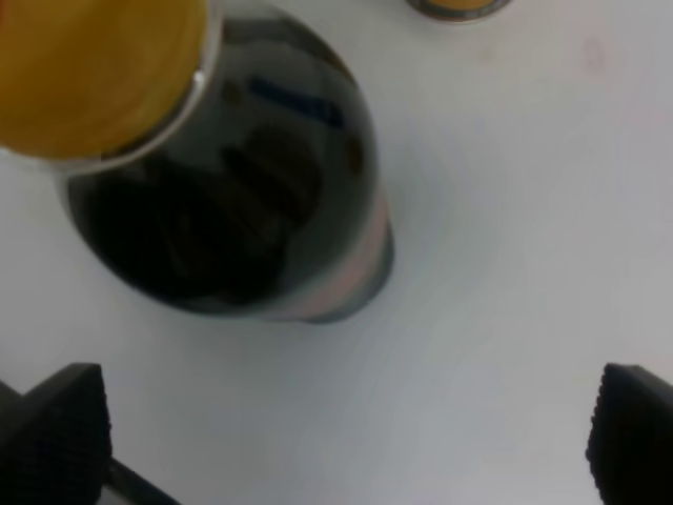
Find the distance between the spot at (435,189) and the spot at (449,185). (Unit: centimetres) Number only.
0.6
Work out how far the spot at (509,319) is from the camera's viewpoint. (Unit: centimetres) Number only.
28.1
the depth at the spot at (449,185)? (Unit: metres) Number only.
0.290
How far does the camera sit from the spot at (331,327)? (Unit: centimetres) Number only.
28.7
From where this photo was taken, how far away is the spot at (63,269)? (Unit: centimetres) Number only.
30.0
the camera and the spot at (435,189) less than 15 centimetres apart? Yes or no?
No.
